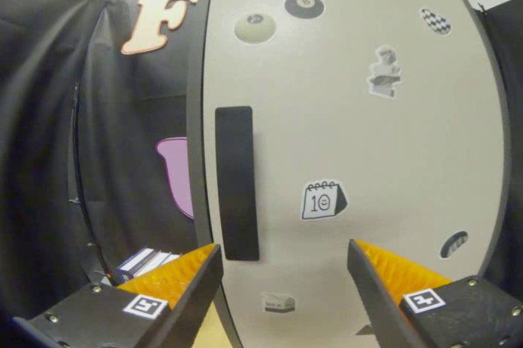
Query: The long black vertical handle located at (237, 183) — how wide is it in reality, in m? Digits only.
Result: 0.032
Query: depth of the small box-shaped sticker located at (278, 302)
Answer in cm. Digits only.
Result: 22.7
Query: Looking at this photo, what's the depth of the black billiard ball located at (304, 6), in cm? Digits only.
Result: 21.1
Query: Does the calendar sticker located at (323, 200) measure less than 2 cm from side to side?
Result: nope
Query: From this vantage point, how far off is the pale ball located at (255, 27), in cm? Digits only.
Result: 21.0
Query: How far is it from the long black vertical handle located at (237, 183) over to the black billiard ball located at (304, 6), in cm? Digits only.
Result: 21.6
